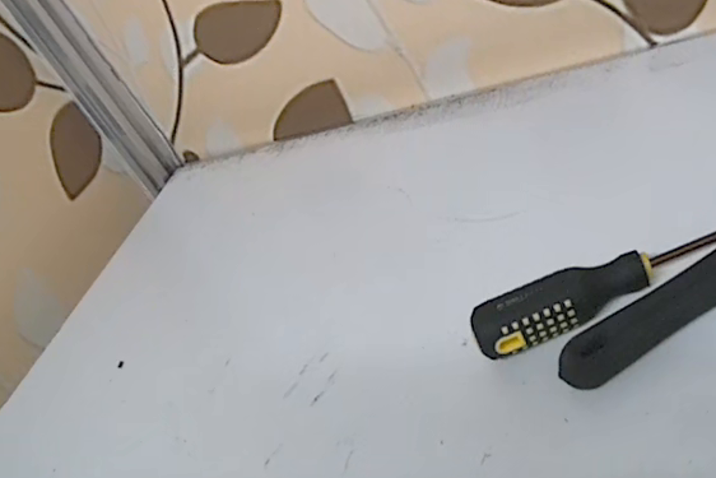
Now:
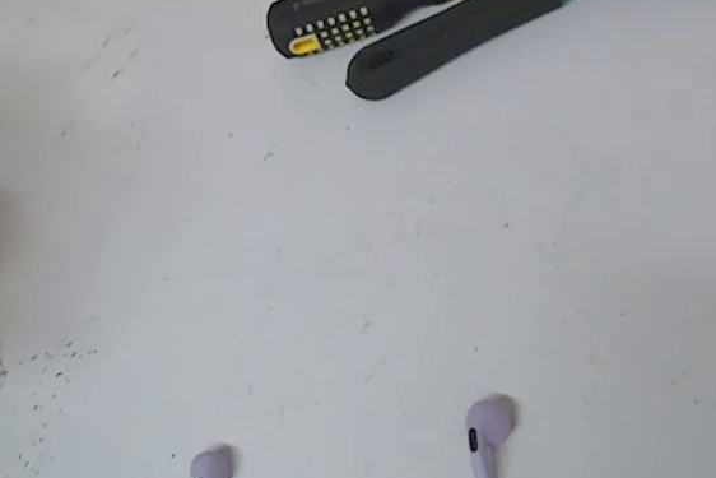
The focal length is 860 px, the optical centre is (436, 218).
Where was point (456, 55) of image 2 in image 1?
[670, 333]
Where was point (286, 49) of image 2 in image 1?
[491, 350]
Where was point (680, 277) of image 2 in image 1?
out of view
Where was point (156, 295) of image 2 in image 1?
out of view
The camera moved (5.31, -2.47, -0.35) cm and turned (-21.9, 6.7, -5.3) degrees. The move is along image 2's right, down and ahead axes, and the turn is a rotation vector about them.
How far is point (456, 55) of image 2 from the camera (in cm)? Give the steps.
Same point in image 1: (670, 333)
Lens distortion: small, but non-square pixels can throw off triangulation
Estimated depth: about 40.4 cm
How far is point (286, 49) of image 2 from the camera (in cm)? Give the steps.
Same point in image 1: (491, 350)
Lens distortion: small, but non-square pixels can throw off triangulation
Estimated depth: about 42.4 cm
